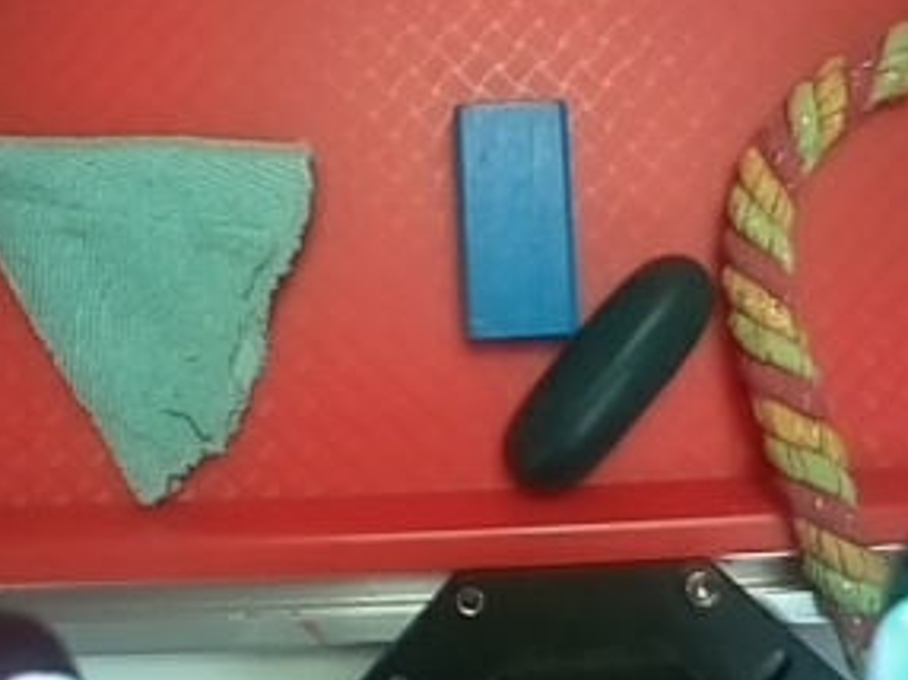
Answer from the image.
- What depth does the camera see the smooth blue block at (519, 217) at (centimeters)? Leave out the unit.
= 27.7
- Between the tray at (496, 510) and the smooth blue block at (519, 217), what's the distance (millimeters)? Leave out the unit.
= 77
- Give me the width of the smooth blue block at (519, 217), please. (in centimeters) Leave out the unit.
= 3.0
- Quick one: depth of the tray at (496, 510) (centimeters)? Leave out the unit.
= 27.5
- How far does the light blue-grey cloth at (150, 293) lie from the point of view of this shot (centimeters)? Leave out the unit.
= 27.5
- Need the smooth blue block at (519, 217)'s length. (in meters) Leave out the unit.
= 0.064
